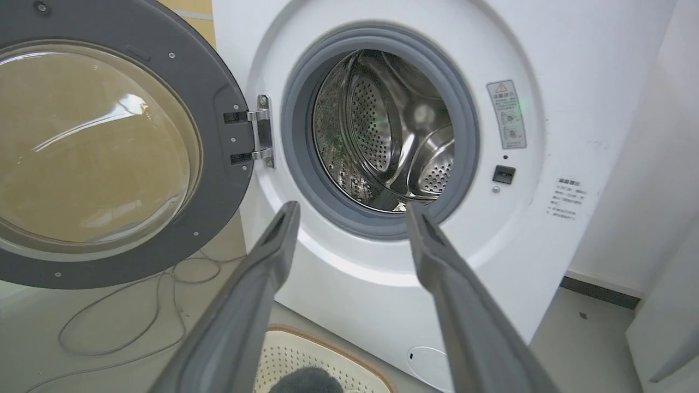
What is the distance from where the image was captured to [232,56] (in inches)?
18.40

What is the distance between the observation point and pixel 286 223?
0.095 meters

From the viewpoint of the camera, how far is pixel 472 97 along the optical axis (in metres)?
0.325

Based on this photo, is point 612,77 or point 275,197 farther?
point 275,197

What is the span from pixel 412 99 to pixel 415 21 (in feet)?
1.352

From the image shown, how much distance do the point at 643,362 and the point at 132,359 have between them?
111.2 cm

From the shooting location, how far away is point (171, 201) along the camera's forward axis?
0.434m

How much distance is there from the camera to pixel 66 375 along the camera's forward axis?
0.529 metres

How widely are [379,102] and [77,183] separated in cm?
66.5

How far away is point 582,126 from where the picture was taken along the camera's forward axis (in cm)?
26.4

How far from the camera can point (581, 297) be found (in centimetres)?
76.8

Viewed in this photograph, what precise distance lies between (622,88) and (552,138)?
0.227 feet

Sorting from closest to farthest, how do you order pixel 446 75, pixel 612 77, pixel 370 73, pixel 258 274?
pixel 258 274 → pixel 612 77 → pixel 446 75 → pixel 370 73

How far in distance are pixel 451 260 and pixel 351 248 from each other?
440 mm

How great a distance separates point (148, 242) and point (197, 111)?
23.9 centimetres

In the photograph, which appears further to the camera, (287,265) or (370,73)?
(370,73)

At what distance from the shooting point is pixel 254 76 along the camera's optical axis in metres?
0.471

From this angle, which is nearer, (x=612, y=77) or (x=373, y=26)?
(x=612, y=77)

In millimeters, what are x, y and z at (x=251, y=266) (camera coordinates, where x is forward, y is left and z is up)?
(79, 29, -22)

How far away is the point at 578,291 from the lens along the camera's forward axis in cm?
78.3

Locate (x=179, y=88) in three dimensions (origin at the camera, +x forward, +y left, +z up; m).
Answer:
(0.392, 0.251, 0.155)

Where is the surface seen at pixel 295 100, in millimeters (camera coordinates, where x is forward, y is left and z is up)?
(455, 91, 157)

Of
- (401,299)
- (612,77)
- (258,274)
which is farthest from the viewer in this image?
(401,299)
